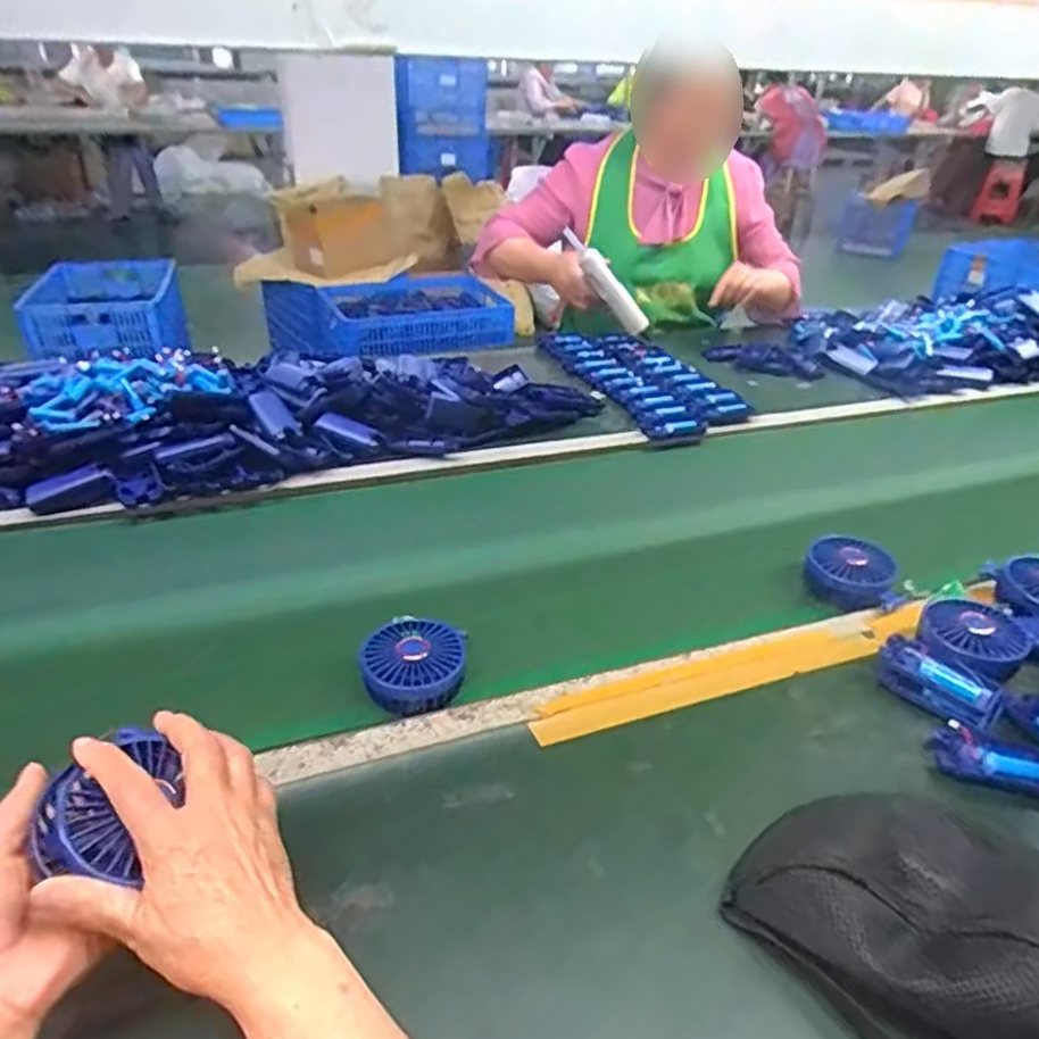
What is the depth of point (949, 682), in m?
0.65
